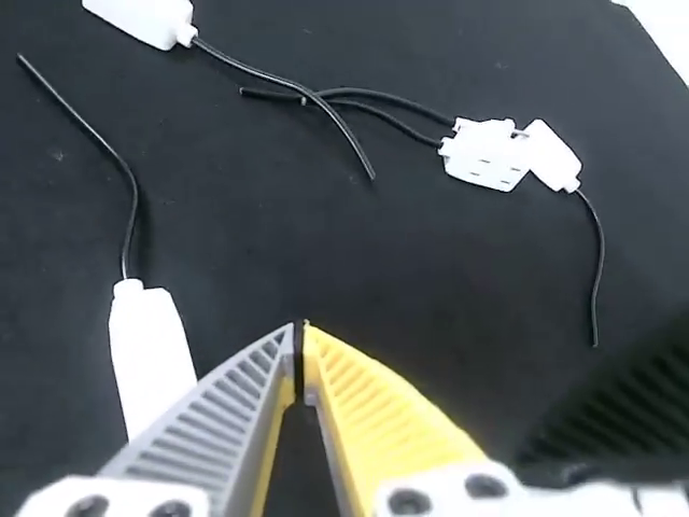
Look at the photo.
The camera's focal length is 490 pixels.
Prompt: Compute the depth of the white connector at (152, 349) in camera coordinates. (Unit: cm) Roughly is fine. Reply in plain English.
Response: 17 centimeters or so.

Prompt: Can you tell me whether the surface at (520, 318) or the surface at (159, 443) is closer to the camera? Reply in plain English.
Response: The nearer one is the surface at (159, 443).

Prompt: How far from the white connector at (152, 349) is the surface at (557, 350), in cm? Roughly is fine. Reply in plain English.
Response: Just about 22 centimeters.

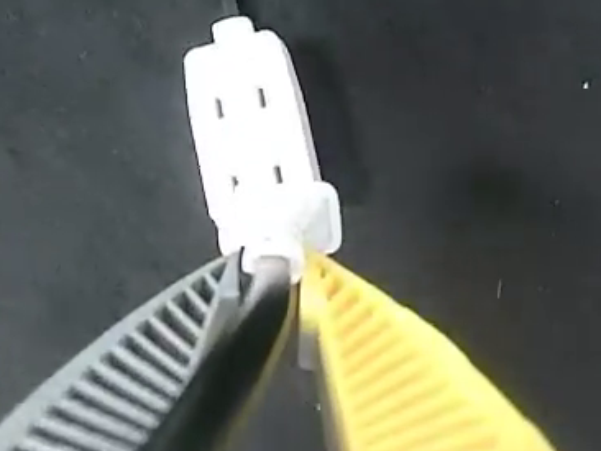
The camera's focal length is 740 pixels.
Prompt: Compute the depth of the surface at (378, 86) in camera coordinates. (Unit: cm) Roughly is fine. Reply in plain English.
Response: 22 centimeters or so.

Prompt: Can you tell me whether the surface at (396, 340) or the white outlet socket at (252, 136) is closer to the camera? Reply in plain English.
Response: The nearer one is the surface at (396, 340).

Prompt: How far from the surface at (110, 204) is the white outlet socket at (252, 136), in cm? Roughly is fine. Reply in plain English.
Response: Just about 9 centimeters.

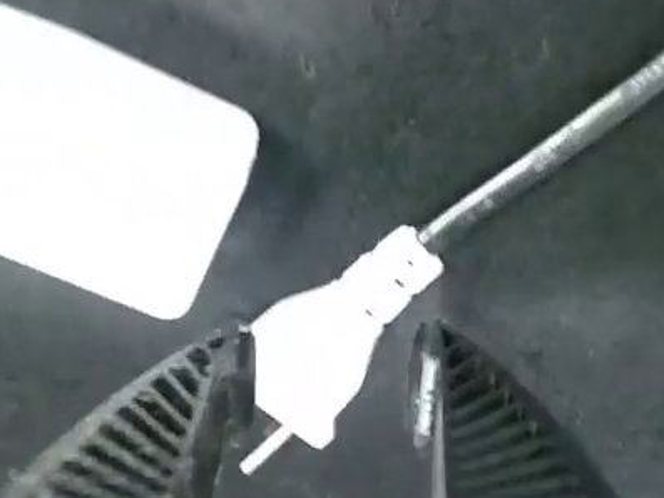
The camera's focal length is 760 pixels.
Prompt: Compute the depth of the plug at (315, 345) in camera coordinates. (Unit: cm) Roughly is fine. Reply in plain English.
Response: 13 centimeters or so.

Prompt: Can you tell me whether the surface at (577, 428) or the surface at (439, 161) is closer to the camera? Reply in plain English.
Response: The nearer one is the surface at (439, 161).

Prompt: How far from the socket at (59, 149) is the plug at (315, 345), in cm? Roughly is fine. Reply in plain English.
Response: Just about 5 centimeters.

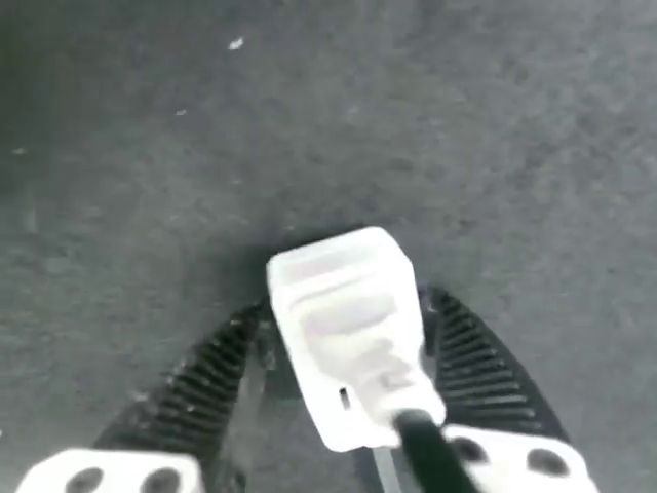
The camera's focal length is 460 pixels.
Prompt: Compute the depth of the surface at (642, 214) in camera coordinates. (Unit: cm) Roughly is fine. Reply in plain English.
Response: 11 centimeters or so.

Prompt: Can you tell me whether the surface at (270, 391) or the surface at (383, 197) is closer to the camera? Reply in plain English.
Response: The nearer one is the surface at (383, 197).

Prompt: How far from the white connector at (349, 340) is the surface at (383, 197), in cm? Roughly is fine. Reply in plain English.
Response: Just about 3 centimeters.

